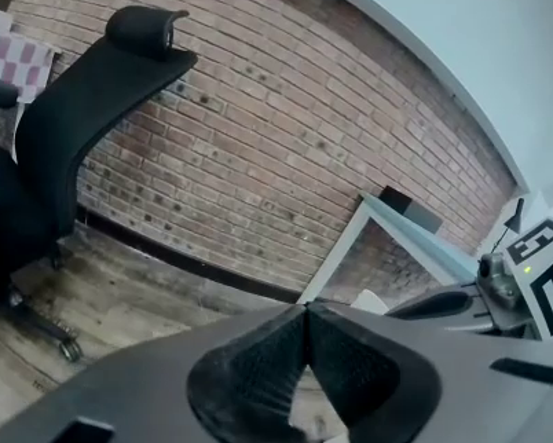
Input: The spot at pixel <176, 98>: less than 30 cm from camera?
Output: nope
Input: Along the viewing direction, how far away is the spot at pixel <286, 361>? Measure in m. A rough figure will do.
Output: 0.09
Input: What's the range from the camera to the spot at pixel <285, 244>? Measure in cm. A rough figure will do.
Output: 101
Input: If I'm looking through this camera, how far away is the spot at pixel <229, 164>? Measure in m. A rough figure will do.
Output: 0.83
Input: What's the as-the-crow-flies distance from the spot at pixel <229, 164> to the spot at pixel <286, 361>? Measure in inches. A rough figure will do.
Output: 33
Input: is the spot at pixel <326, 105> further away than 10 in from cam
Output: yep
